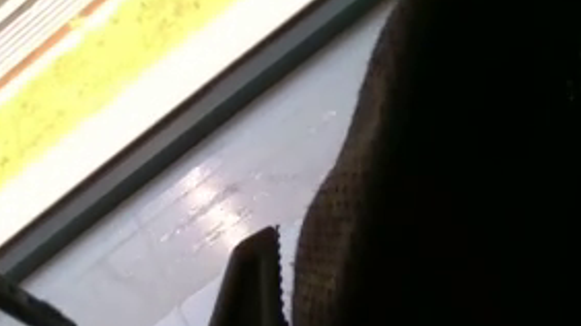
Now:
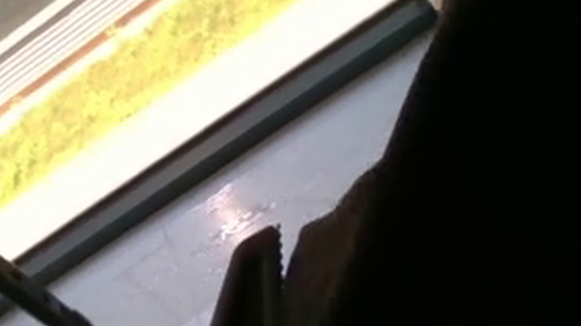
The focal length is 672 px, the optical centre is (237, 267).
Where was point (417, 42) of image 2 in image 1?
[375, 11]
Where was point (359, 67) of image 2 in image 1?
[321, 39]
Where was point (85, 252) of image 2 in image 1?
[59, 245]
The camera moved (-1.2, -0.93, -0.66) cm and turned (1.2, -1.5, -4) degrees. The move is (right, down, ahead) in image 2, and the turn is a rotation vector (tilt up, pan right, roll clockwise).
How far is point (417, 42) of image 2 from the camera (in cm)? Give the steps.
In image 1: (375, 11)
Lens distortion: small
Without the rotation = (375, 11) rotated by (-1.2, 1.5, 4) degrees = (409, 36)
Shift in x = 409 − 417 = -8 px, too small to triangulate
Depth ≈ 137.7 cm
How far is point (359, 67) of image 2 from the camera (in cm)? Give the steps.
In image 1: (321, 39)
Lens distortion: small
Without the rotation = (321, 39) rotated by (-1.2, 1.5, 4) degrees = (353, 61)
Shift in x = 353 − 359 = -6 px, too small to triangulate
Depth ≈ 137.3 cm
